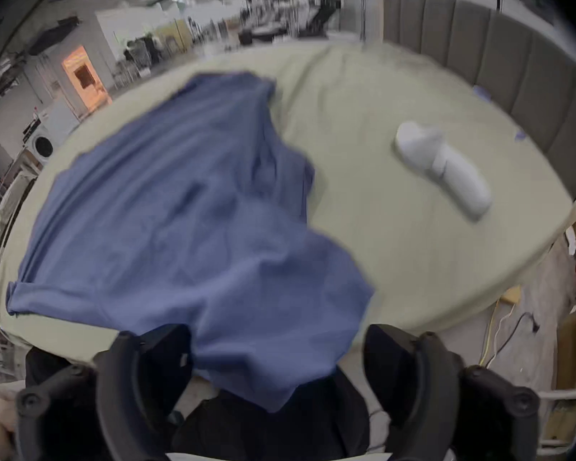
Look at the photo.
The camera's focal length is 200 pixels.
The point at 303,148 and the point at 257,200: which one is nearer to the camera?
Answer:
the point at 257,200
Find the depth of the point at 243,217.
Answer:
0.179 m
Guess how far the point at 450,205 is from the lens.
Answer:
0.156 m
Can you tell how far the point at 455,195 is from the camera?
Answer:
0.158 m
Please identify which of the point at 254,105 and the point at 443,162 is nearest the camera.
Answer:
the point at 443,162
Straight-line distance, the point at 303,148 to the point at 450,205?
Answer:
0.161 m
